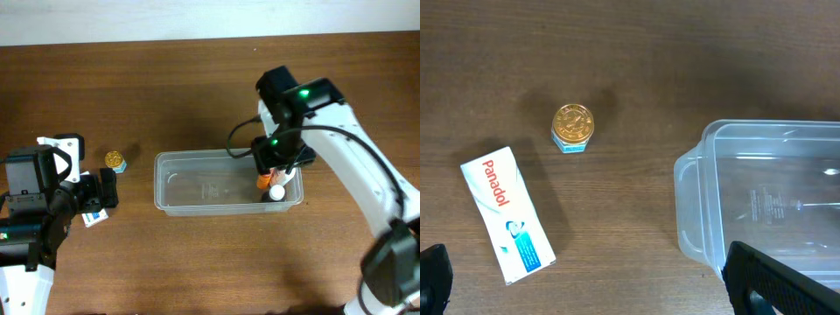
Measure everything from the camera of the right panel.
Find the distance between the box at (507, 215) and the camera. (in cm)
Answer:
26.5 cm
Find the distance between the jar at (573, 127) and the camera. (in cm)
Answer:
27.1 cm
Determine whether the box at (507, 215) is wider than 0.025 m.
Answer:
yes
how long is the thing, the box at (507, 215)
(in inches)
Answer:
4.7 in
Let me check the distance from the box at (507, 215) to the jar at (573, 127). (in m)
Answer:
0.103 m
